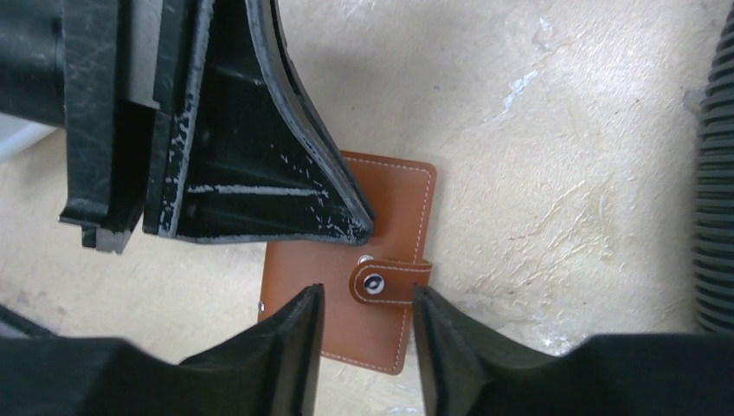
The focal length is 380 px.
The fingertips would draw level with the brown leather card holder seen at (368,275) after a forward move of 1.7 cm.
